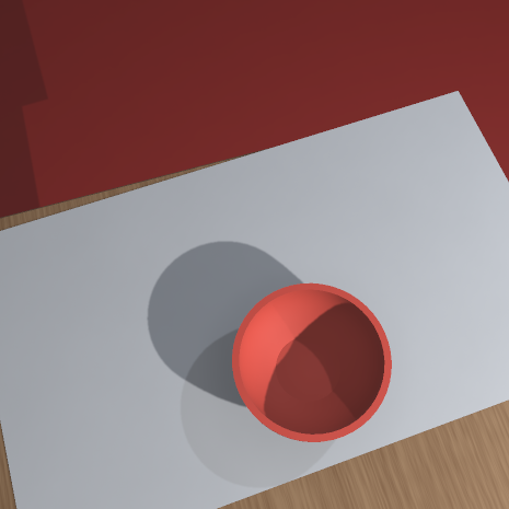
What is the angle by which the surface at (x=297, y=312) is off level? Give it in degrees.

47°

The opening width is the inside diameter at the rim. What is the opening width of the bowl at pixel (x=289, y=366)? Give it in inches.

4.0 inches

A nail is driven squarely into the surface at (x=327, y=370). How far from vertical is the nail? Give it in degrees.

0°

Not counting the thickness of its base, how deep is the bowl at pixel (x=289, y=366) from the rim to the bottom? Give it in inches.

1.4 inches

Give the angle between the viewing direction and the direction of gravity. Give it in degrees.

21°

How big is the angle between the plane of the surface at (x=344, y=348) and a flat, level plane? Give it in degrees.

34°

